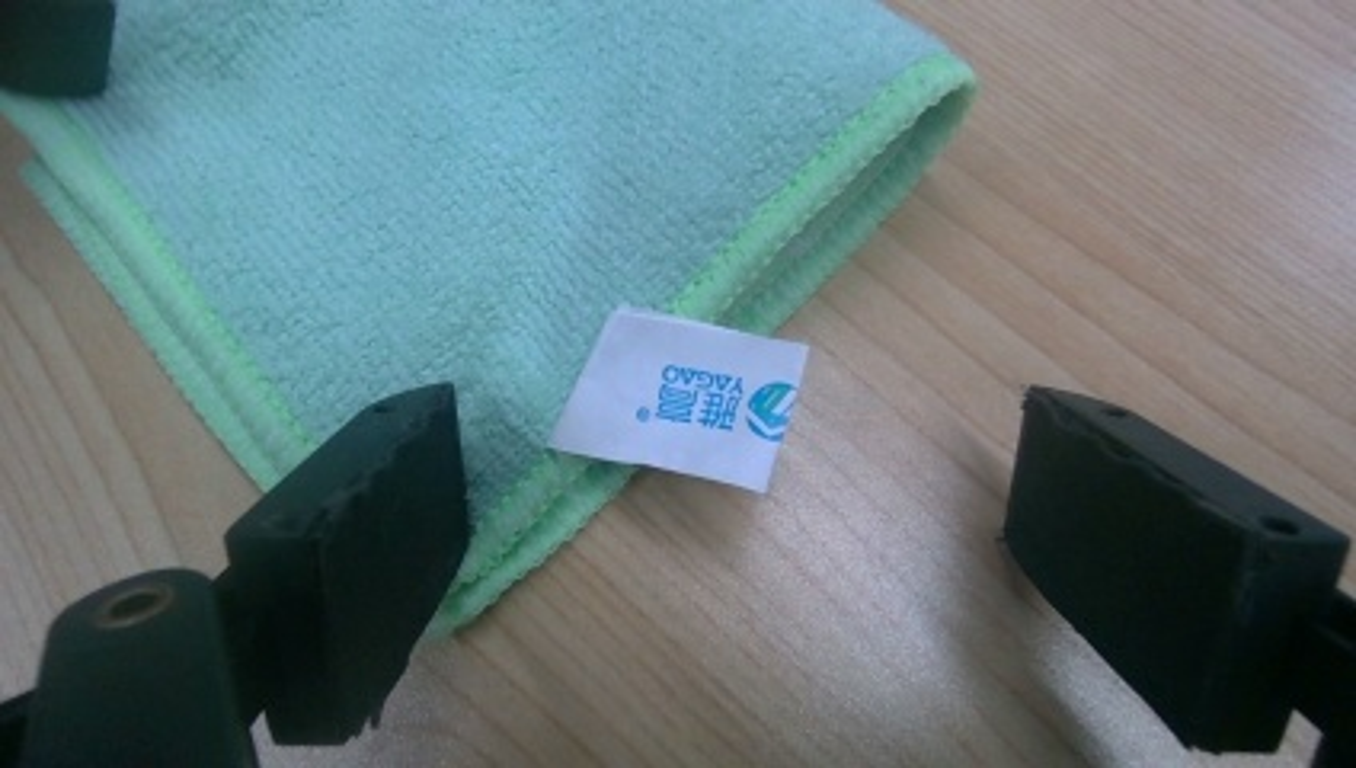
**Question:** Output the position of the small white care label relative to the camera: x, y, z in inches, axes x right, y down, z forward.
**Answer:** (0.0, 0.1, 3.7)

